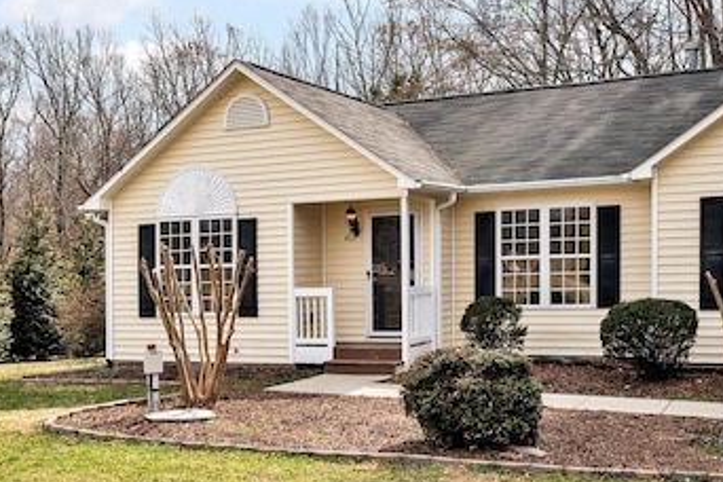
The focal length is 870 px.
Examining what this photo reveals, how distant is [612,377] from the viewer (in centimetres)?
1161

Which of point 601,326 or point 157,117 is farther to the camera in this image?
point 157,117

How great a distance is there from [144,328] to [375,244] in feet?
13.4

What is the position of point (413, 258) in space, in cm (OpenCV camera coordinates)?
(81, 27, 1353)

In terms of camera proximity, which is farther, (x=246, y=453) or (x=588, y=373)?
(x=588, y=373)

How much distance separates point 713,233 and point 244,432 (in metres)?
6.87

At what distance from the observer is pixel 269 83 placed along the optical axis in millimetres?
13306

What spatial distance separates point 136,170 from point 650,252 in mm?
8214

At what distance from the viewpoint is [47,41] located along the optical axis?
1310 inches

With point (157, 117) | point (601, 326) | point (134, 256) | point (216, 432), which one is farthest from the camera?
point (157, 117)

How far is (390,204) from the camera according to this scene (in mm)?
13697

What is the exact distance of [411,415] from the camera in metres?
7.83

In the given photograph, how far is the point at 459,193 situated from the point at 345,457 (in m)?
6.84

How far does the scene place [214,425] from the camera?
29.4 feet

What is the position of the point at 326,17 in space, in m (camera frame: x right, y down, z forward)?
(-1.21, -7.88, 30.67)

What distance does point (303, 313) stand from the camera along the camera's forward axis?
13396mm

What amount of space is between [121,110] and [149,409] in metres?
24.9

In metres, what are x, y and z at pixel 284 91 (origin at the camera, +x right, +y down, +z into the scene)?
(-1.15, -2.25, 13.20)

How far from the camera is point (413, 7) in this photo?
2849 centimetres

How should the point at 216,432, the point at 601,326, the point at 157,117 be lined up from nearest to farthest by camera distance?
the point at 216,432 → the point at 601,326 → the point at 157,117

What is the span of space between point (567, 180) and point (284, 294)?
4621mm

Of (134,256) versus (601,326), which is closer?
(601,326)

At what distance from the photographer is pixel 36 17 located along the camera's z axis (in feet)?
109
